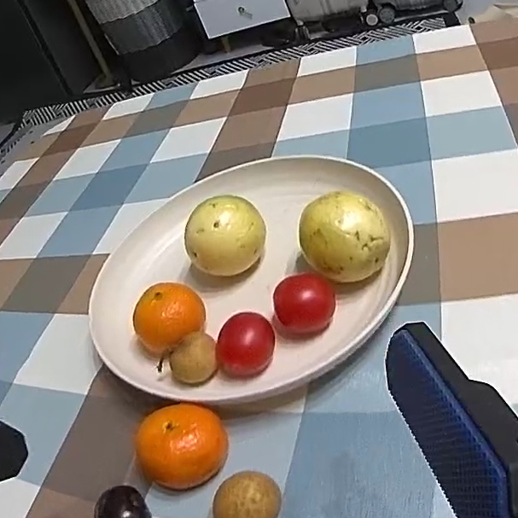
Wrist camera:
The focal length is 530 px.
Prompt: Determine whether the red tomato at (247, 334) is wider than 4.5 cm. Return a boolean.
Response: false

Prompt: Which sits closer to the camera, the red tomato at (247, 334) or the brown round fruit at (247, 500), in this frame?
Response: brown round fruit

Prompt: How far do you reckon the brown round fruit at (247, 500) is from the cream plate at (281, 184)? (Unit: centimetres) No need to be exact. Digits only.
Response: 23

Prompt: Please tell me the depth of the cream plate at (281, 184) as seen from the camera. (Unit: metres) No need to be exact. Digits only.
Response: 0.37

